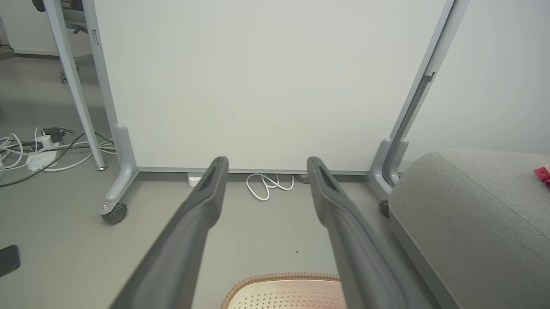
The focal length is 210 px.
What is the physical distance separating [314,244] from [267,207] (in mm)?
201

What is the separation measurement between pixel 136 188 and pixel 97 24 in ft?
1.712

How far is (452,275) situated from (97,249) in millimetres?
859

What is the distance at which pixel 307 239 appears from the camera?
648mm

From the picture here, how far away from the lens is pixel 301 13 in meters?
0.554

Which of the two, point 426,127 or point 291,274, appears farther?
point 426,127

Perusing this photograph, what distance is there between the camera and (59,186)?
705 millimetres

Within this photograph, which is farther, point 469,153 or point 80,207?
point 80,207

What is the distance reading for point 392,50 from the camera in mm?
635

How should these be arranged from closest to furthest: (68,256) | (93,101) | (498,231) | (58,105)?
1. (498,231)
2. (68,256)
3. (58,105)
4. (93,101)

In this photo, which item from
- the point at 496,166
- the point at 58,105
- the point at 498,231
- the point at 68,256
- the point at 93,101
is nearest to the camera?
the point at 498,231

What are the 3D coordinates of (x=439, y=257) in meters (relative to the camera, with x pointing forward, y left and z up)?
(0.460, -0.374, -0.249)

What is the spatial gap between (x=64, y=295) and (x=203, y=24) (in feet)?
2.374

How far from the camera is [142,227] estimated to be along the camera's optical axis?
24.13 inches

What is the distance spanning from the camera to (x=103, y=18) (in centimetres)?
49.8

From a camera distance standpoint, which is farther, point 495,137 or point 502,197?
point 495,137

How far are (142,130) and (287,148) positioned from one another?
1.598 feet

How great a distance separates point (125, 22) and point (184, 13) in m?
0.150

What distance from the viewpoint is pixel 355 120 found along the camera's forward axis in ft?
2.456

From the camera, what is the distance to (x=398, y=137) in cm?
82.2

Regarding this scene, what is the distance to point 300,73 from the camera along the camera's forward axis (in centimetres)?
63.6

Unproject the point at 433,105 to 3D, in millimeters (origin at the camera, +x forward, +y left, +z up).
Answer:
(756, -584, 159)

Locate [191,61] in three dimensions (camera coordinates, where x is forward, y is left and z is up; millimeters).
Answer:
(578, 233, 244)
